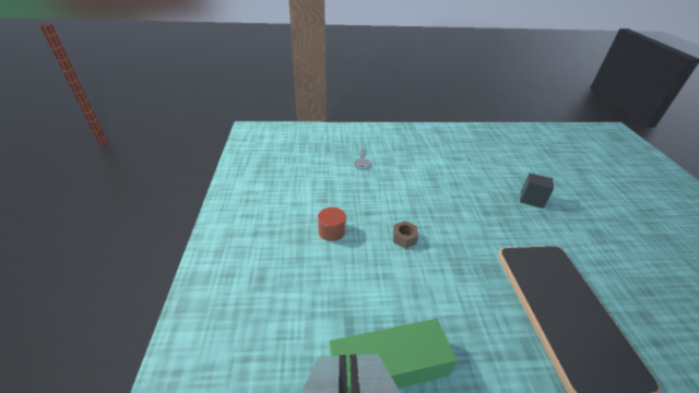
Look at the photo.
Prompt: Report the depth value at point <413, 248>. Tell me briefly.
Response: The camera's distance to point <413, 248> comes out to 37.6 cm.

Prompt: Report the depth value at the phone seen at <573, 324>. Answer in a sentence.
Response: The camera's distance to the phone seen at <573, 324> comes out to 30.4 cm.

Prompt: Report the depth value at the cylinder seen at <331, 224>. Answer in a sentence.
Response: The camera's distance to the cylinder seen at <331, 224> comes out to 36.5 cm.

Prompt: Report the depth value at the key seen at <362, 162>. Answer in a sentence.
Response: The camera's distance to the key seen at <362, 162> comes out to 49.1 cm.

